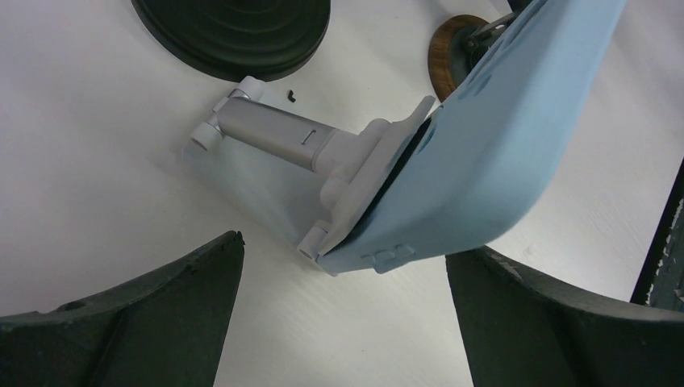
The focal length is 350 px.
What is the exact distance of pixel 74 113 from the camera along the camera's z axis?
0.165 meters

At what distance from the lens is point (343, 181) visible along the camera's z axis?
0.126 meters

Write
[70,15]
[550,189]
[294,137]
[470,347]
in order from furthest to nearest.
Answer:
1. [550,189]
2. [70,15]
3. [294,137]
4. [470,347]

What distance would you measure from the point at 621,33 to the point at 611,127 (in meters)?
0.117

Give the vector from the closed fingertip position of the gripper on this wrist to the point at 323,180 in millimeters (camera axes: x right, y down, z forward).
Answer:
(-13, -28, 65)

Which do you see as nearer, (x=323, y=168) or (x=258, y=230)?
(x=323, y=168)

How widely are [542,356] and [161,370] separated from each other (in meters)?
0.088

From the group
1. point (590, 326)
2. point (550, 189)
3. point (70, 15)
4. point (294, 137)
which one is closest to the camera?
point (590, 326)

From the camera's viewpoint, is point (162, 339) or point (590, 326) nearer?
point (590, 326)

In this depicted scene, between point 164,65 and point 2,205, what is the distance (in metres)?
0.096

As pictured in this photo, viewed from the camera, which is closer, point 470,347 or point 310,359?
point 470,347

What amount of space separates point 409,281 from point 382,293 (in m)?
0.022

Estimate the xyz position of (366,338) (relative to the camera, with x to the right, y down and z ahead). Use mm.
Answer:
(12, 89, 217)

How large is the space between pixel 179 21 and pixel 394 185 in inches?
5.91

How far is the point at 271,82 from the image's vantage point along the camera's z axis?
0.208m

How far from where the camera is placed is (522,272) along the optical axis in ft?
0.317

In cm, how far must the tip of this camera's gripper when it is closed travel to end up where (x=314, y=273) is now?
6.6

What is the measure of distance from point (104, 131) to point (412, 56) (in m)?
0.201

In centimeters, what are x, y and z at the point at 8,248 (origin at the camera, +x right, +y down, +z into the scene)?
(-14.7, 2.3, 15.0)

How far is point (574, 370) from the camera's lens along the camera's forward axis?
0.214 feet

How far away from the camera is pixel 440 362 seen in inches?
9.37

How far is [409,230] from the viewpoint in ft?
0.253

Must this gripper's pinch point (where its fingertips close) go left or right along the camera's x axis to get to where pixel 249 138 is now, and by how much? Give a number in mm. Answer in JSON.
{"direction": "left", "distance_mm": 44}

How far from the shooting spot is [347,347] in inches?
8.29

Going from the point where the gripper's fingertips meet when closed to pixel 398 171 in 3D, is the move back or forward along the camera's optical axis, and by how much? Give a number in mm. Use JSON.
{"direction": "back", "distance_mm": 33}

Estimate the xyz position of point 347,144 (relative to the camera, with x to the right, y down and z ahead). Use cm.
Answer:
(0.0, -1.9, 13.4)

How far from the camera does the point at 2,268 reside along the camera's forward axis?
0.148m
